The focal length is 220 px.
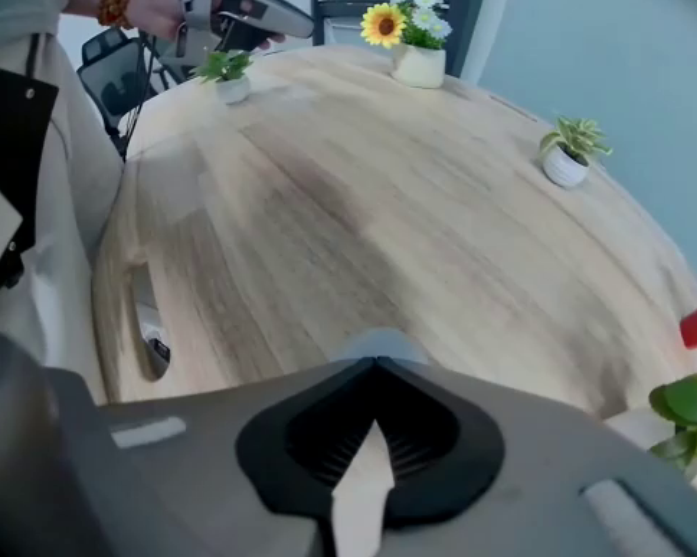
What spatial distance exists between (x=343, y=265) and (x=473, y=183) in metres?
0.163

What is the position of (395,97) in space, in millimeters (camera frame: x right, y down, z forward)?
(71, -302, 283)

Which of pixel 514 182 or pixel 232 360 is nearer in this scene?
pixel 232 360

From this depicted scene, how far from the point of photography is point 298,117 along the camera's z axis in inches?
9.80

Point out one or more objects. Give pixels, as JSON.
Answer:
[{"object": "tape measure", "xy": [378, 344]}]

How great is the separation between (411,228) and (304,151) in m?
0.146

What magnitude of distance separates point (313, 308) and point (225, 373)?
0.224ft

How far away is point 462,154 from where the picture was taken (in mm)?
210

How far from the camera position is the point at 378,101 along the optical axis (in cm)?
27.2

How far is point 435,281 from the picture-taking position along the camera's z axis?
145 mm

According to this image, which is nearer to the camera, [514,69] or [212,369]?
[212,369]

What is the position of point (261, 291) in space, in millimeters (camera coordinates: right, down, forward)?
(-59, 9, 146)

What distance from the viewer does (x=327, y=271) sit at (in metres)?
0.151

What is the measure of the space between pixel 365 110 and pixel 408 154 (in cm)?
12.5

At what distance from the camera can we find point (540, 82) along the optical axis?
37.6 centimetres

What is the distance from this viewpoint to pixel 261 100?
0.285 metres

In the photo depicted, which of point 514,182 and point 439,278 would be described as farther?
point 514,182

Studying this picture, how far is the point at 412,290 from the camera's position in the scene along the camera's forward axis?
5.63 inches
